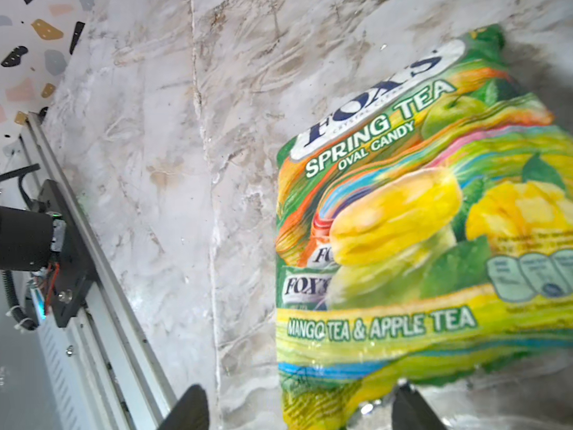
Question: Determine the displacement, expressed in the gripper frame, that brings the fingertips to the green-yellow pouch at (x=456, y=239). Reply in plain English.
Answer: To get to the green-yellow pouch at (x=456, y=239): 4.6 cm to the right, 3.2 cm up and 2.8 cm forward.

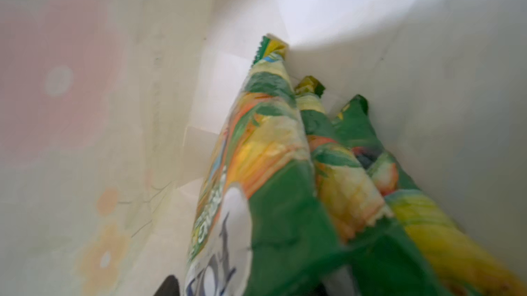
Question: Determine the displacement, expressed in the gripper frame, that brings the fingertips to the green-yellow snack at (x=267, y=181). Reply in plain English.
Answer: To get to the green-yellow snack at (x=267, y=181): 0.9 cm to the right, 4.8 cm up and 0.1 cm back.

